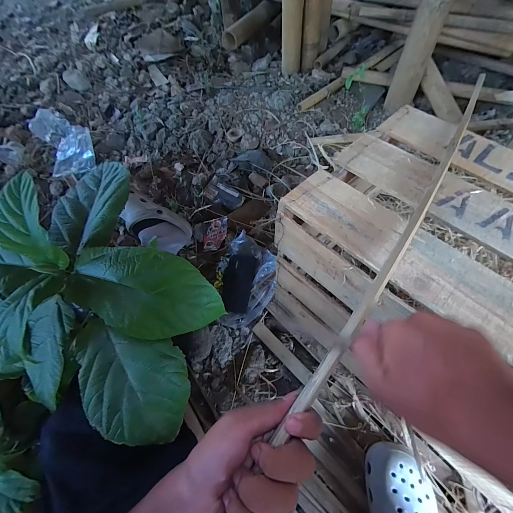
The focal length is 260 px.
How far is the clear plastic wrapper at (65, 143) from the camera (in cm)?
95.4
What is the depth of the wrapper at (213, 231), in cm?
80.7
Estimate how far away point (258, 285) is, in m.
0.663
